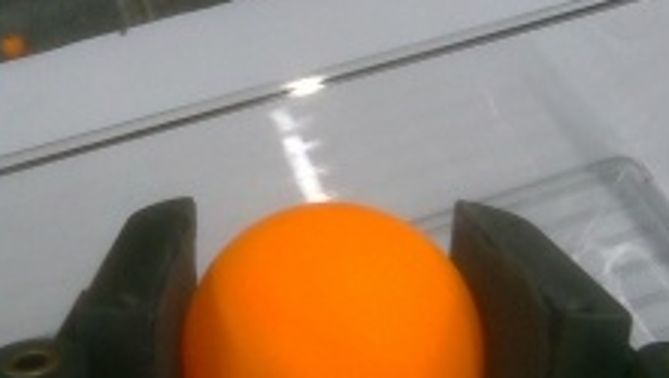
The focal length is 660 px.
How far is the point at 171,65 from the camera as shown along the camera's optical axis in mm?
240

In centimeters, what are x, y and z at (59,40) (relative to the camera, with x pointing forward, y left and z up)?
(113.2, 49.2, 26.5)

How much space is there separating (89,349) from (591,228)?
0.17 metres

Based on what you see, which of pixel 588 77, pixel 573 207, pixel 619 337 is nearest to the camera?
pixel 619 337

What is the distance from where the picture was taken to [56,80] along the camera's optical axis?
233mm

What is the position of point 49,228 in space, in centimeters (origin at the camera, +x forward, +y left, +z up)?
(19.2, 8.7, -1.2)

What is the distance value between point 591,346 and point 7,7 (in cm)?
131.3

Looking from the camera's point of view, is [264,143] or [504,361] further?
[264,143]

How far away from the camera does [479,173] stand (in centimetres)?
21.4

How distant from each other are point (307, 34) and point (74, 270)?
126mm

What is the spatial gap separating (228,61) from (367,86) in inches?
2.11

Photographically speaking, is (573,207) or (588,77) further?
(588,77)

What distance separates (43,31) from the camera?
3.743 ft

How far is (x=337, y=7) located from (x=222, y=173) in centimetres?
9.3

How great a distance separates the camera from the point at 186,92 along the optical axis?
234mm

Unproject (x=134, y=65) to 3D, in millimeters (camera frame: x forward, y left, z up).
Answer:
(239, 75, 46)

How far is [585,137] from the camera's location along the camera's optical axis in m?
0.22

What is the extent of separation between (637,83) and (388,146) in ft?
0.26

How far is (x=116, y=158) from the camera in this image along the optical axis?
209 millimetres

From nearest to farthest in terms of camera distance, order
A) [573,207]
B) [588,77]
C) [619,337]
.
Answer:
[619,337] → [573,207] → [588,77]

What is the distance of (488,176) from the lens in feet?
0.70

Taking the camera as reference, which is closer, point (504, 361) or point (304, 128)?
point (504, 361)

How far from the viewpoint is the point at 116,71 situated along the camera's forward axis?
237 mm
